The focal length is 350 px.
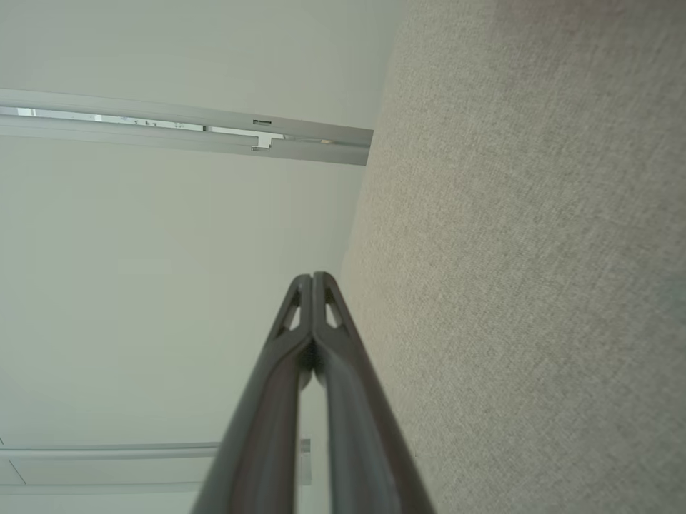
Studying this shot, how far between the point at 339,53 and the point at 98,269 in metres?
0.665

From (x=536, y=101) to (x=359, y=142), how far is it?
0.575 m

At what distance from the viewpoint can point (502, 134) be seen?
189mm

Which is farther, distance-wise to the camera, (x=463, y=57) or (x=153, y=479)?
(x=153, y=479)

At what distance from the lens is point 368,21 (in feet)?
2.004

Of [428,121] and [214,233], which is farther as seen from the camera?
[214,233]

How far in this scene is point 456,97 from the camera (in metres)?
0.232

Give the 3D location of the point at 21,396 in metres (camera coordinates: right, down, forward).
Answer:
(-0.870, 0.383, 0.828)

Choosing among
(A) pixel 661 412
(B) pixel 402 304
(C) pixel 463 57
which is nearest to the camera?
(A) pixel 661 412

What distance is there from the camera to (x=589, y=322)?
0.470ft

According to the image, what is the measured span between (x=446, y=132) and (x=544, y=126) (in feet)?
0.267

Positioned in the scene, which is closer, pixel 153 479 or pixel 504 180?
pixel 504 180

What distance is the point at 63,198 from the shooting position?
621mm

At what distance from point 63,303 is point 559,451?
0.933 m

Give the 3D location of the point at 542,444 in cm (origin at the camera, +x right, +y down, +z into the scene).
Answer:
(8.6, 8.2, 16.0)

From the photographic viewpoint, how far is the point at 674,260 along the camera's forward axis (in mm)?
118

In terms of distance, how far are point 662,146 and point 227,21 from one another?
643 mm

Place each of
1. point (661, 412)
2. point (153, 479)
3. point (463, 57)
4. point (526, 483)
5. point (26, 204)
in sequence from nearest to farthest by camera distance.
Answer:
point (661, 412)
point (526, 483)
point (463, 57)
point (26, 204)
point (153, 479)

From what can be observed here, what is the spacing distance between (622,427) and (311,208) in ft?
2.217

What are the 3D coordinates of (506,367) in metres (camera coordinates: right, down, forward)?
(0.079, 0.054, 0.180)

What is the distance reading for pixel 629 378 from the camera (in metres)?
0.129

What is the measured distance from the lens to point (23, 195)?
0.600 m

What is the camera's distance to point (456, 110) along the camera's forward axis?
9.08 inches
